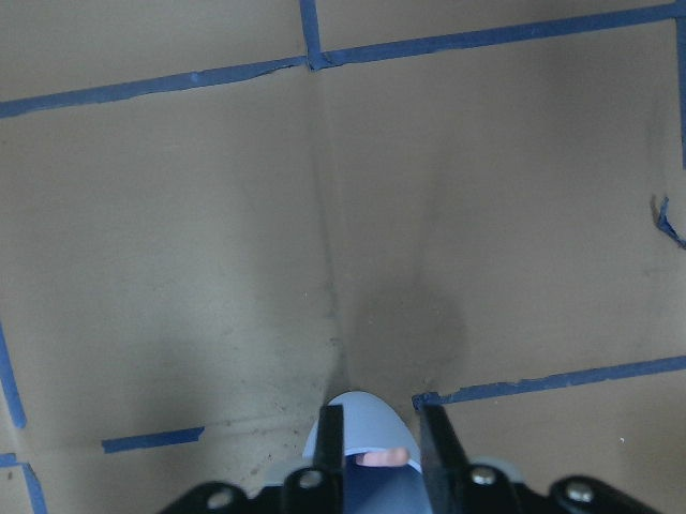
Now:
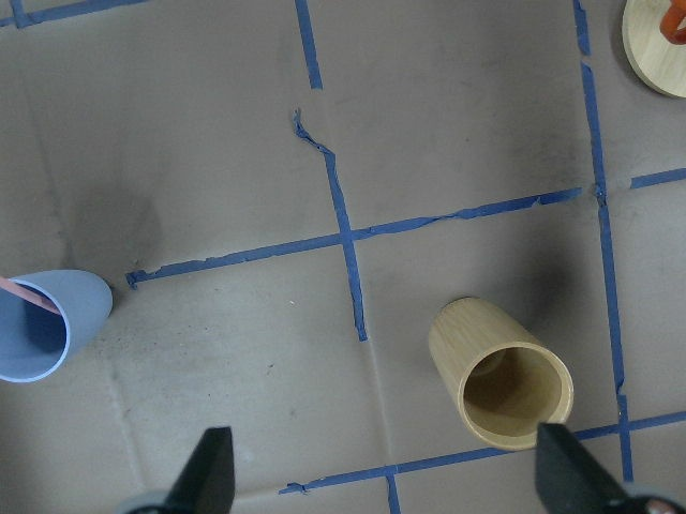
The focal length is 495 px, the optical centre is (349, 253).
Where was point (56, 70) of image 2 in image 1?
[355, 131]
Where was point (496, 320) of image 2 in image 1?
out of view
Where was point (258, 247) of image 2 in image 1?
[590, 369]
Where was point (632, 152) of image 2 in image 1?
out of view
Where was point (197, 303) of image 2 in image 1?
[501, 437]
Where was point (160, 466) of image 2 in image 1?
out of view
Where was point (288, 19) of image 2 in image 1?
[665, 81]
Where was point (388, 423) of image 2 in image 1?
out of view
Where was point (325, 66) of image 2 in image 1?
out of view
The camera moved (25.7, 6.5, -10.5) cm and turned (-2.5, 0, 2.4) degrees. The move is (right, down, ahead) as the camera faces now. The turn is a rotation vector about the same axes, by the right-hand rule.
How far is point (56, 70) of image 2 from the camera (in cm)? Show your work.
Match in image 1: (355, 131)
Lens distortion: small
Without the rotation = (355, 131) rotated by (2.5, 0, -2.4) degrees = (349, 108)
Disparity in x = 349 - 56 = 293 px
Pixels from centre = 349 - 349 = 0 px
Depth = (focal length * move right - pixels from centre * move ahead) / disparity = (495 * 25.7 - 0 * (-10.5)) / 293 = (12721.5 - 0) / 293 = 12721.5 / 293 = 43.4 cm
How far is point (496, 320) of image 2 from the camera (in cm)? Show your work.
Match in image 1: out of view, so can't triangulate
Depth by eye: about 39.7 cm
